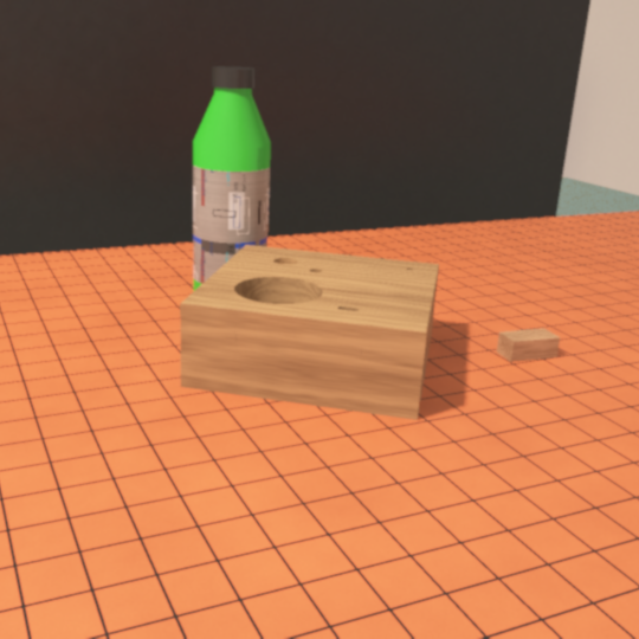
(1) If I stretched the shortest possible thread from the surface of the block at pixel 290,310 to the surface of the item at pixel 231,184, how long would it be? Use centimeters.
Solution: ~1.3 centimeters
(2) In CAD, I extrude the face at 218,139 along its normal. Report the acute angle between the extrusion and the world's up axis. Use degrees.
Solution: ~66 degrees
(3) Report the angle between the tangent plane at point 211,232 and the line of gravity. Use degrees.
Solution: ~0 degrees
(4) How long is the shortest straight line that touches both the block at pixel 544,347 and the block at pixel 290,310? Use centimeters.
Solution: ~4.3 centimeters
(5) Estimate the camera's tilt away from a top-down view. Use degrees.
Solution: ~70 degrees
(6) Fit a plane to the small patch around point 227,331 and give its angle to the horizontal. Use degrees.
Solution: ~90 degrees
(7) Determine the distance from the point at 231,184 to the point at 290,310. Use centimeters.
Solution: ~15.8 centimeters
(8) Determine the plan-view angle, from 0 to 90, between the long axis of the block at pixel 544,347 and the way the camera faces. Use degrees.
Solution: ~69 degrees
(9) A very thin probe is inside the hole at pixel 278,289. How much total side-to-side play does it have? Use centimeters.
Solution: ~5.2 centimeters
